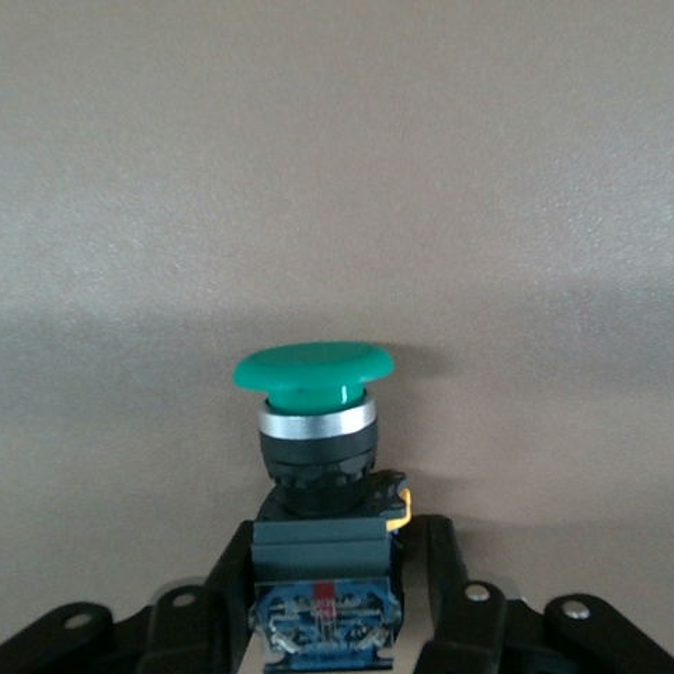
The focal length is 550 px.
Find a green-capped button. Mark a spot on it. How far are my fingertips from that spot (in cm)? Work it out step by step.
Where the fingertips would meet: at (348, 548), depth ~ 16.4 cm
Green-capped button: at (316, 378), depth ~ 12.8 cm
Forward = object depth - fingertip depth = 12.8 - 16.4 = -3.6 cm
Right of the fingertips ~ -0.5 cm
Down from the fingertips ~ -5.4 cm
Distance = sqrt(forward**2 + right**2 + down**2) = sqrt((-3.6)**2 + (-0.5)**2 + (-5.4)**2) = 6.5 cm
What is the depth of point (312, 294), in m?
0.151
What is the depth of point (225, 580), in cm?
12.6
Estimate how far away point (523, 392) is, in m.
0.150
